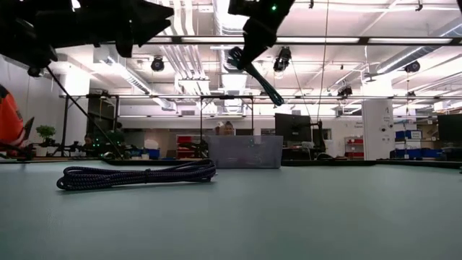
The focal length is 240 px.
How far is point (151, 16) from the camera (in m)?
0.40
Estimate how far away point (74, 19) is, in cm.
36.4
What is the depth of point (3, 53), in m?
0.36
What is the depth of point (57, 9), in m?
0.36
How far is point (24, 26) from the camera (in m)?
0.36
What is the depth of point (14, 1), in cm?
34.6
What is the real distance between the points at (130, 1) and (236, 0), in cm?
20.4
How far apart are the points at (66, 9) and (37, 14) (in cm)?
3.9
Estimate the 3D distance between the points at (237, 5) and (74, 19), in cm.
27.2
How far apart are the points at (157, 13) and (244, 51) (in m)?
0.18
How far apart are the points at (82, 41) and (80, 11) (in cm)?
4.4
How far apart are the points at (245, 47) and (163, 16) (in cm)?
16.9
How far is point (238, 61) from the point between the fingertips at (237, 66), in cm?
1.4
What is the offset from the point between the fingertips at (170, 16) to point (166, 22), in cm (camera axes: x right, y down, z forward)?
-1.1, 0.4, 1.5
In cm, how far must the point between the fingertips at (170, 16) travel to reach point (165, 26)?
2.2
